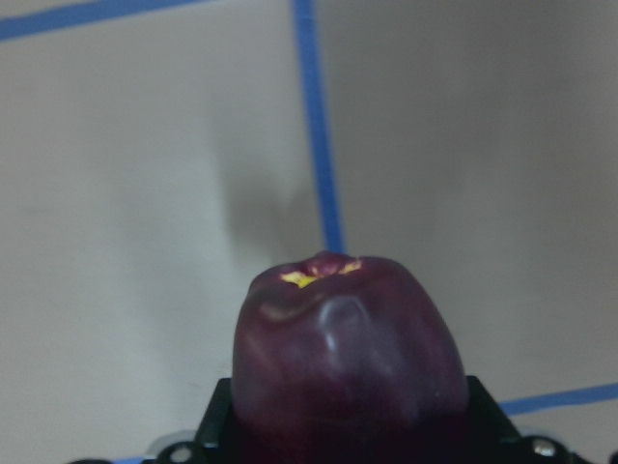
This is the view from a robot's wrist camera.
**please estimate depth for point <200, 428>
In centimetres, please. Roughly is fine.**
Maybe 12 cm.

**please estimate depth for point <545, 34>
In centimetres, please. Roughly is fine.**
Maybe 21 cm.

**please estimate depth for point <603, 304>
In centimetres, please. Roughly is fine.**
Maybe 24 cm.

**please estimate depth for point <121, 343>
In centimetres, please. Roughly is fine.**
Maybe 24 cm.

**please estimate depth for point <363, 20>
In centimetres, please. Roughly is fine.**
Maybe 21 cm.

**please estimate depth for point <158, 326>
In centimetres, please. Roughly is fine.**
Maybe 24 cm.

